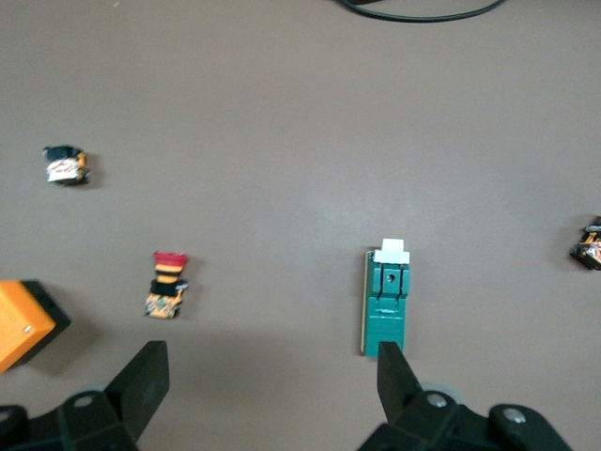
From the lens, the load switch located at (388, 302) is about 41.2 centimetres away.
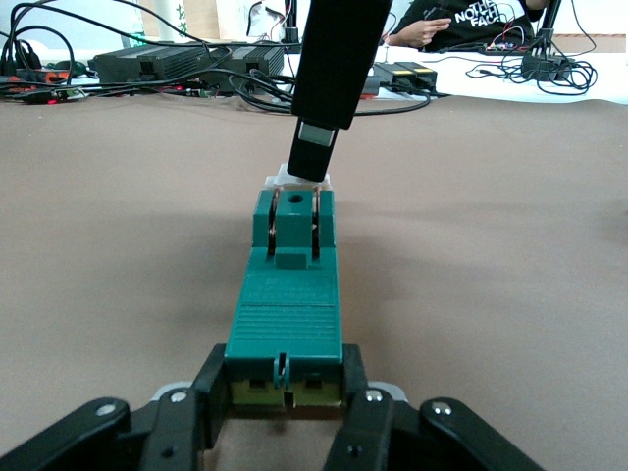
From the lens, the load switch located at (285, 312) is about 15.3 centimetres away.
